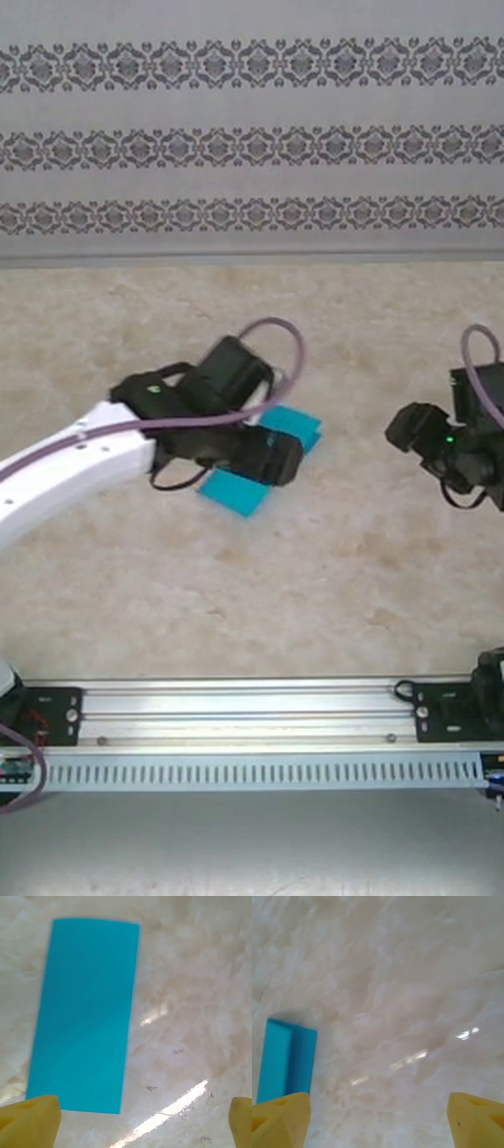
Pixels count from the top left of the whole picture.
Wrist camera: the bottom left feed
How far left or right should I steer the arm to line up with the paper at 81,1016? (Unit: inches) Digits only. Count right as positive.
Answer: -2.7
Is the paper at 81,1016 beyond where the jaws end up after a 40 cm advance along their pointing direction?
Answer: No
